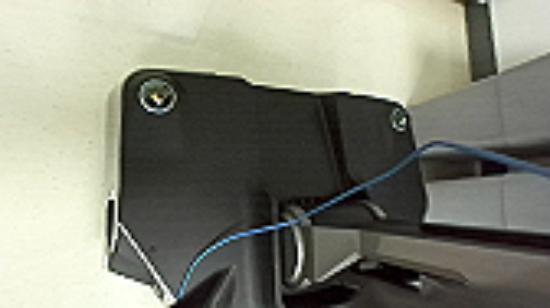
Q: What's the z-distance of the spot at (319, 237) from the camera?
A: The spot at (319, 237) sits about 16 inches away.
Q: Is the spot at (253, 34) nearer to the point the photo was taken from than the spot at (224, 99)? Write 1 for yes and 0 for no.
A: 0
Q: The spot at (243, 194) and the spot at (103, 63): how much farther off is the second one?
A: Around 8 inches, I think.
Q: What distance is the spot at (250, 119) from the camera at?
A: 21 inches or so.
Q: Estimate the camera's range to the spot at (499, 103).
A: Depth: 34 inches.
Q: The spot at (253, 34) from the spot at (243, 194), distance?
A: That's roughly 24 inches.
